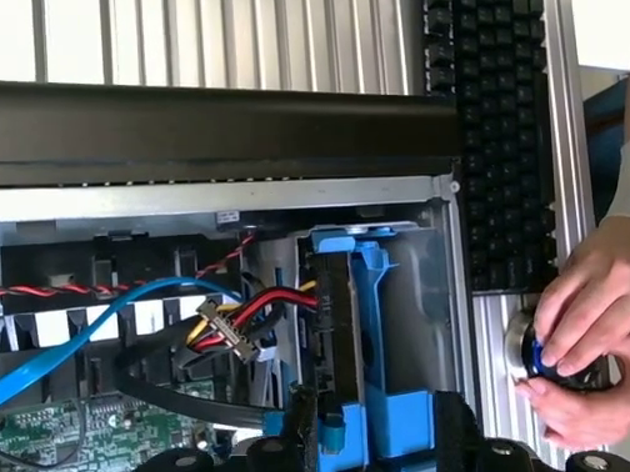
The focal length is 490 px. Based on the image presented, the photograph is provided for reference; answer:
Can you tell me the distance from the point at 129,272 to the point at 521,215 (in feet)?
1.01

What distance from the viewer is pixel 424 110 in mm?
211

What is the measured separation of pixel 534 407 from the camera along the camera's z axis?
41.8 centimetres

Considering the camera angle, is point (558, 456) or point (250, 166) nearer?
point (250, 166)

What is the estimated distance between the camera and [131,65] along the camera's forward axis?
0.34 metres

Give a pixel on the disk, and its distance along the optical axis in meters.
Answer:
[335,334], 0.212 meters

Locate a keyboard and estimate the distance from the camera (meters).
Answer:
[486,103], 0.389 meters

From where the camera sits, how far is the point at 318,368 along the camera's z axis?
210 mm

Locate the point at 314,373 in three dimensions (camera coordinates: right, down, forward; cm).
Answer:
(0.0, 5.9, 21.1)

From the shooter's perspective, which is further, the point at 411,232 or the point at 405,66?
the point at 405,66

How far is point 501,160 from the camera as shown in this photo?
39.5 cm

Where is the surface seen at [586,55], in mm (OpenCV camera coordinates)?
(364, -242, 631)

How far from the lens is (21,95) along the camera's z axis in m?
0.16

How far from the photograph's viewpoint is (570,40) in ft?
1.52

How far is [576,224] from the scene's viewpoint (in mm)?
457

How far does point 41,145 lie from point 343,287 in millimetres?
125

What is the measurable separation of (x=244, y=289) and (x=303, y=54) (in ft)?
0.67

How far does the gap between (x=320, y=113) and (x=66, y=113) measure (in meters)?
0.09

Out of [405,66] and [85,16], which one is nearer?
[85,16]
